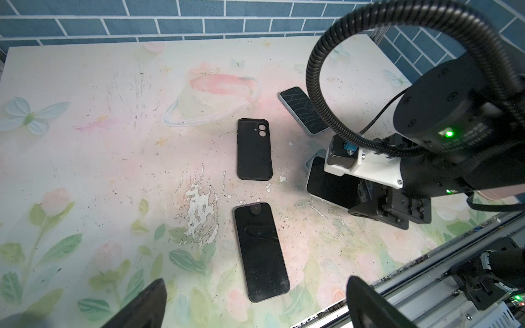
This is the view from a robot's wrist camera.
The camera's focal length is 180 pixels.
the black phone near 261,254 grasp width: 70 millimeters
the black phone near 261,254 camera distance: 315 millimeters
